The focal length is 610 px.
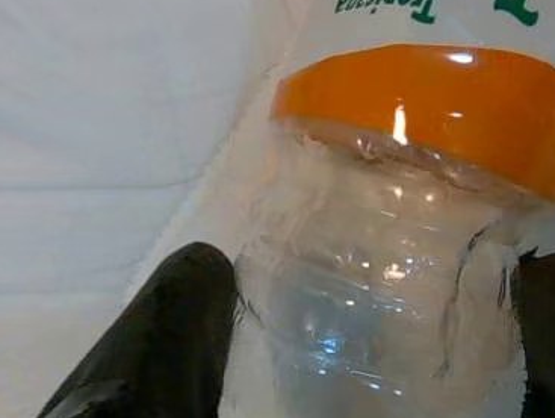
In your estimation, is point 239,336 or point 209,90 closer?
point 239,336

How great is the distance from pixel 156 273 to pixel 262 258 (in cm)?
1.9

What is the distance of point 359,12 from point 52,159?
0.260 feet

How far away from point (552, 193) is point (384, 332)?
0.111 feet

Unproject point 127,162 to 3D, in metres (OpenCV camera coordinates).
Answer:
(-0.032, -0.010, 0.136)

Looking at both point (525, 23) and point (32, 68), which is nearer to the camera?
point (525, 23)

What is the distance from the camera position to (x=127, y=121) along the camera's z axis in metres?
0.135

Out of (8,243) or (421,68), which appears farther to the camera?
(8,243)

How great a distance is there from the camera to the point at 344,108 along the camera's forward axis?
0.090 metres

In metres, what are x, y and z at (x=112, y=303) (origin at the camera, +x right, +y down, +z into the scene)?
(-0.035, 0.020, 0.134)

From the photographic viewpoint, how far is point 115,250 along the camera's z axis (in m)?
0.136

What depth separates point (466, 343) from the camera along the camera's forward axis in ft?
0.306

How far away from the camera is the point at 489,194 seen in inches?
3.56

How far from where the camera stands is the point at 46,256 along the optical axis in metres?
0.137

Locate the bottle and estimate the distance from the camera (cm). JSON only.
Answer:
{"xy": [424, 203], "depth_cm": 9.2}

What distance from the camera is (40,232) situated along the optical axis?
138mm

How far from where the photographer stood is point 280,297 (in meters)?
0.099
